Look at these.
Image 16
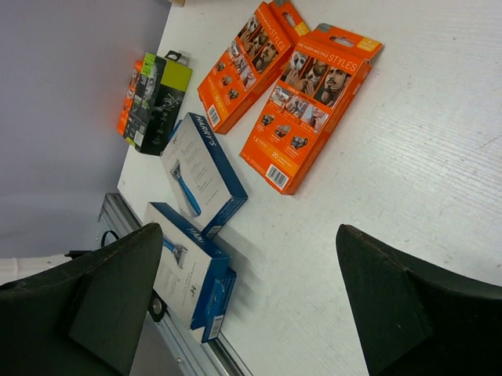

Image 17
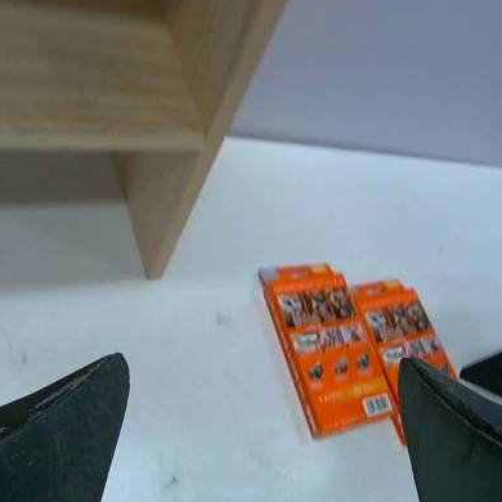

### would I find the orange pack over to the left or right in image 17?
Right

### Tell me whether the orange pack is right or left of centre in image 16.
Right

